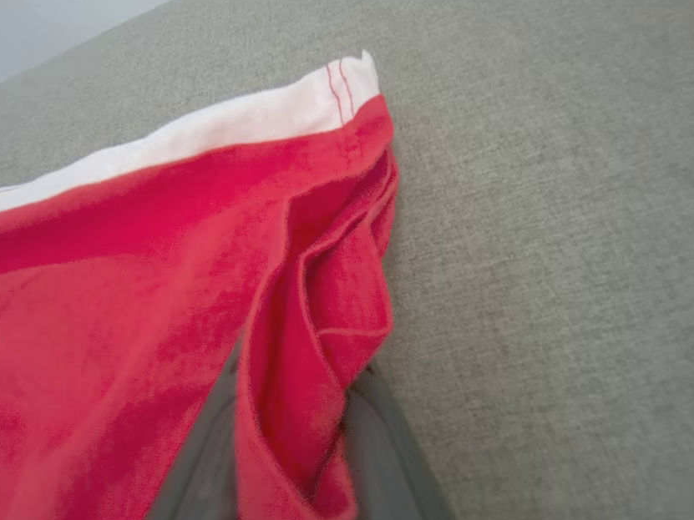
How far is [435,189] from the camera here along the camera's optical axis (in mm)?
129

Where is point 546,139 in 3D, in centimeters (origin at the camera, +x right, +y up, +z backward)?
(5.9, 3.6, -13.0)

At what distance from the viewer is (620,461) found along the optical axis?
3.28 inches

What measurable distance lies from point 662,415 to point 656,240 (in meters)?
0.043

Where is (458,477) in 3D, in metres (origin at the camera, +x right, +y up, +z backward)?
(0.025, -0.048, -0.088)

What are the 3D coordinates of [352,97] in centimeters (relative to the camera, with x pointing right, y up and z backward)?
(0.2, 5.5, -14.5)

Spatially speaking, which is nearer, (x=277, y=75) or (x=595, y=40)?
(x=595, y=40)

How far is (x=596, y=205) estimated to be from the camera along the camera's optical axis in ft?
0.376

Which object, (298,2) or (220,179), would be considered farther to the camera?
(298,2)

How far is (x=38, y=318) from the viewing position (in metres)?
0.121

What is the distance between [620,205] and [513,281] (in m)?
0.035

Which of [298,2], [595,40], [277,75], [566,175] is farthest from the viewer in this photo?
[298,2]

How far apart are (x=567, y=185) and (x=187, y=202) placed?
115 millimetres

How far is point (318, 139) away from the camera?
138 mm

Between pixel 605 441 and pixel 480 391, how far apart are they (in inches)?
1.04

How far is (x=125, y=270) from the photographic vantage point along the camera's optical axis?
0.127 meters

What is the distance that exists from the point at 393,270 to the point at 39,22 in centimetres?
50.8

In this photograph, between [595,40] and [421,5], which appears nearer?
[595,40]

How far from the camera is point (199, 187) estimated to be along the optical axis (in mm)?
135

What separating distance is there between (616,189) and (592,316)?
0.039m

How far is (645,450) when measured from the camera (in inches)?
3.28

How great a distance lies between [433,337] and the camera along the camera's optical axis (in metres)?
0.105

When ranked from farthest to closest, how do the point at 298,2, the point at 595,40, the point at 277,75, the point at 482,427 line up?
the point at 298,2 > the point at 277,75 > the point at 595,40 > the point at 482,427
